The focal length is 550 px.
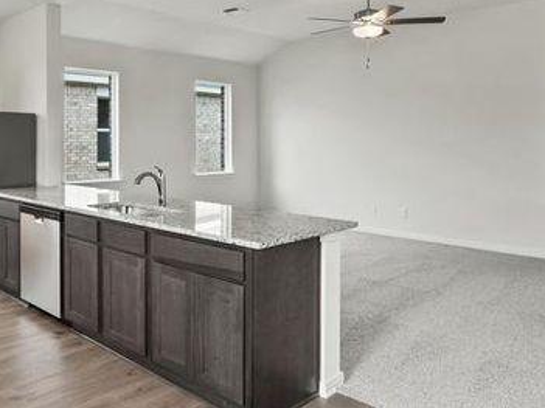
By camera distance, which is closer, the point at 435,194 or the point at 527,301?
the point at 527,301

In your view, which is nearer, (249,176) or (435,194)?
(435,194)

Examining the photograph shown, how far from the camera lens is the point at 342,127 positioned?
8166 millimetres

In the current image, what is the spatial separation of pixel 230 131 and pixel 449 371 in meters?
5.71

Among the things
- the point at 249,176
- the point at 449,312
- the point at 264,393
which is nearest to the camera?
the point at 264,393

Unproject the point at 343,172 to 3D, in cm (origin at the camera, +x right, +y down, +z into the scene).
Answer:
(92, -50, 825)

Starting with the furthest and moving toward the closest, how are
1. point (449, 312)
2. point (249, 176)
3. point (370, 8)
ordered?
1. point (249, 176)
2. point (370, 8)
3. point (449, 312)

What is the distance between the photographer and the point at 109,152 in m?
6.87

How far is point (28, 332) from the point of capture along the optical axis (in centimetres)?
361

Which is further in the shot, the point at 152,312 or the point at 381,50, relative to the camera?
the point at 381,50

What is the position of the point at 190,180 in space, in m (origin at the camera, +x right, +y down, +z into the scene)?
(-1.26, -0.36, 7.99)

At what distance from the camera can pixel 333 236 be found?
3063 mm

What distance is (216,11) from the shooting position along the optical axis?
612 centimetres

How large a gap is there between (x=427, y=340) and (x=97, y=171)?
4.42 m

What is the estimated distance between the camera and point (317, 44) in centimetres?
818

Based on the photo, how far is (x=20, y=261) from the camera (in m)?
4.10

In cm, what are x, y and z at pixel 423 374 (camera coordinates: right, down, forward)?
(78, 92, 350)

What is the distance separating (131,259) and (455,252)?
4752 millimetres

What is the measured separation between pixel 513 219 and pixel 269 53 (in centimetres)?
404

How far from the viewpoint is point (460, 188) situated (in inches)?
287

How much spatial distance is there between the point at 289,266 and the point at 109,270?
1172 millimetres

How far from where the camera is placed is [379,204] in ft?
26.2

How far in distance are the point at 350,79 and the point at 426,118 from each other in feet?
3.90
